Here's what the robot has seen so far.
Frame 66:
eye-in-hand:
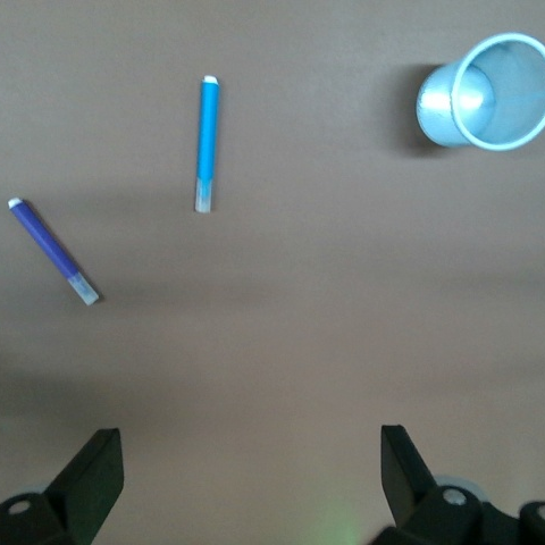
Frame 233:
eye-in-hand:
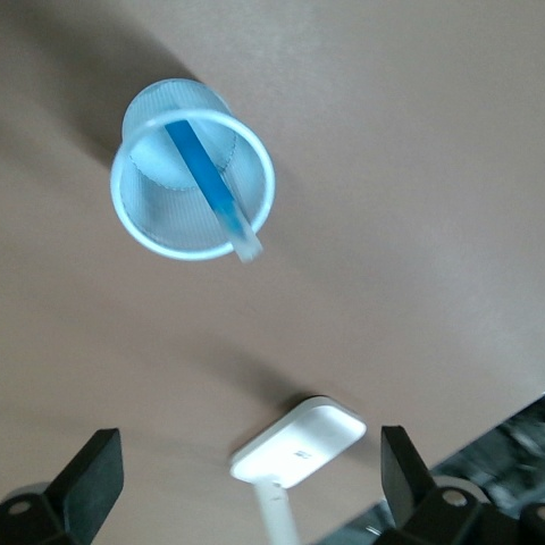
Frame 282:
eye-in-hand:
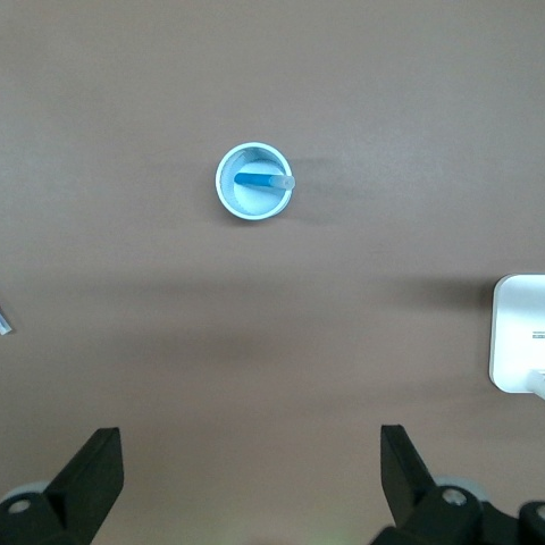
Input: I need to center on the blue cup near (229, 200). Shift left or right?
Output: left
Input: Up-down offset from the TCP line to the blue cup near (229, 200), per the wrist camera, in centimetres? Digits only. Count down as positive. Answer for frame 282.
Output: -10.6
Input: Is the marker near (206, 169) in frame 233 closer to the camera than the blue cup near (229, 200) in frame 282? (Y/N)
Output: Y
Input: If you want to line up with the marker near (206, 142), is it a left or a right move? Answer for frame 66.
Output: left
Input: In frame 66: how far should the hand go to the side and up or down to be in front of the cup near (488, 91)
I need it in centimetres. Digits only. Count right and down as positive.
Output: (+22.5, -21.2)
